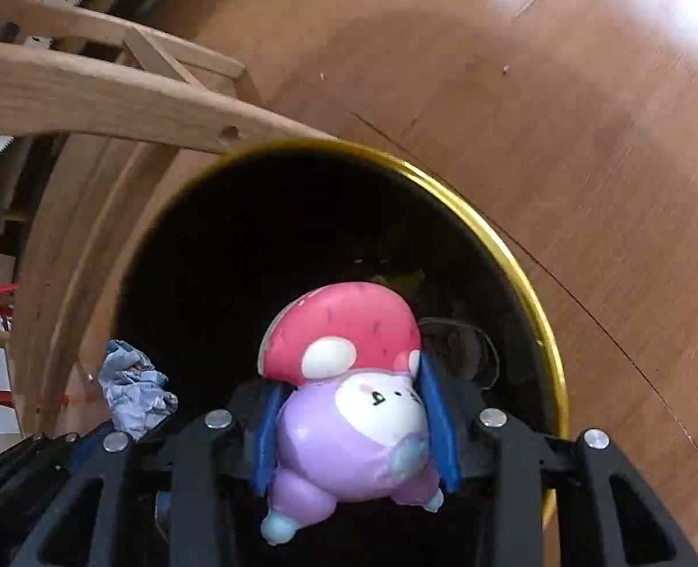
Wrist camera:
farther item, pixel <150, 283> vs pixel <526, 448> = pixel <150, 283>
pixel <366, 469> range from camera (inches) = 3.2
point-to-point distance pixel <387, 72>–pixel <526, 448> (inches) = 20.8
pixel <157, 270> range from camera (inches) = 8.1
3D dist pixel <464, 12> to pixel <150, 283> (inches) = 22.3
